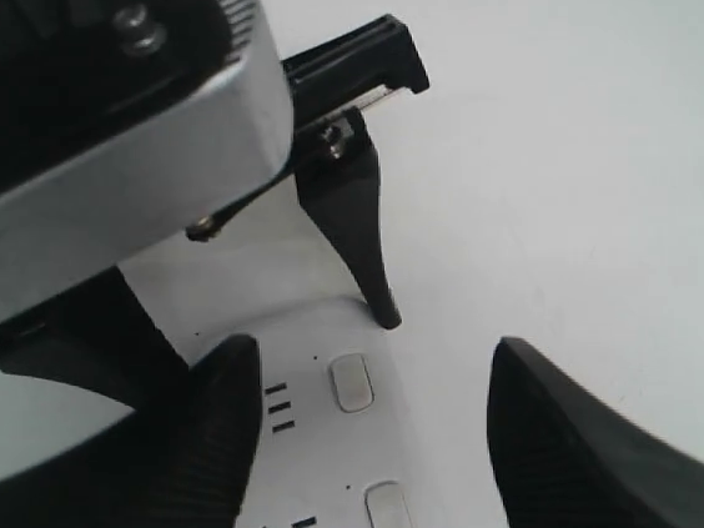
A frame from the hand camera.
Okay, point <3, 275> versus point <325, 112>: which one's closer to the camera?
point <3, 275>

Point <240, 124> and point <21, 446>: which of them is farther from the lens?
point <21, 446>

Q: distance between point <240, 124> and point <16, 222> in meters? Just the number.
0.034

Using depth, how far is point <325, 112> from point <50, 428> in meters? Just the number.
0.169

